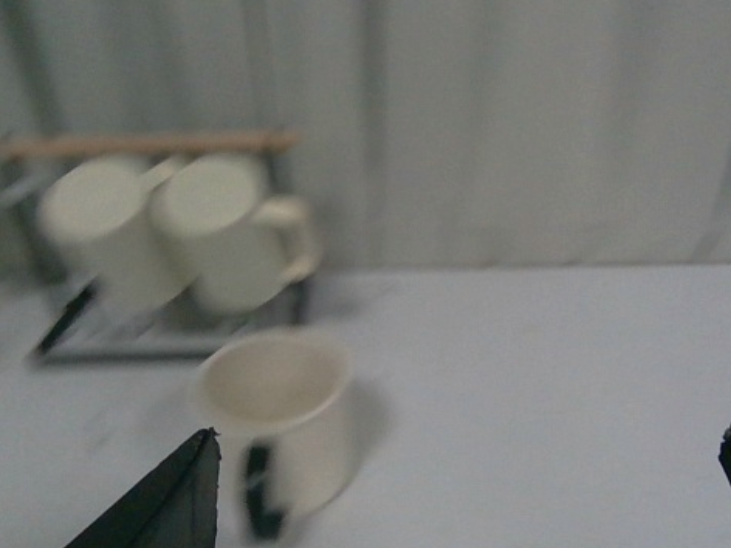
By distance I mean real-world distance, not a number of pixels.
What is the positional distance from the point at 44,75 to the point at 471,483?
48.5cm

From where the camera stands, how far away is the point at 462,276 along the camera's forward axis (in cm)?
63.7

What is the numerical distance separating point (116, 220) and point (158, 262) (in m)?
0.05

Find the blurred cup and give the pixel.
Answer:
(279, 417)

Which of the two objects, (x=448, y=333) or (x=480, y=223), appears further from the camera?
(x=480, y=223)

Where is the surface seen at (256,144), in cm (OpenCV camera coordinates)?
(-8.5, -10.1, 49.2)

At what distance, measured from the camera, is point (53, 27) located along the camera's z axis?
0.51 meters

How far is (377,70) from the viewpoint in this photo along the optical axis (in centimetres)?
50.9

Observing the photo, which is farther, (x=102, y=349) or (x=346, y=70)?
(x=102, y=349)

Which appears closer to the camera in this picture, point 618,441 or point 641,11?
point 618,441

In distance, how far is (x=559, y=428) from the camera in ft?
1.46

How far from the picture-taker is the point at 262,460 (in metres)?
0.34

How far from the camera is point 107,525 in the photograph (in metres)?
0.08

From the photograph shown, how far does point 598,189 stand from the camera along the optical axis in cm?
57.8

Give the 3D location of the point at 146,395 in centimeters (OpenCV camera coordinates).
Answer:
(-17.5, 9.8, 50.0)

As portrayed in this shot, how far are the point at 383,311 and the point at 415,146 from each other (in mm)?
156

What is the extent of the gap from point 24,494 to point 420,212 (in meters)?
0.40

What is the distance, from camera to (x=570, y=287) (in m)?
0.61
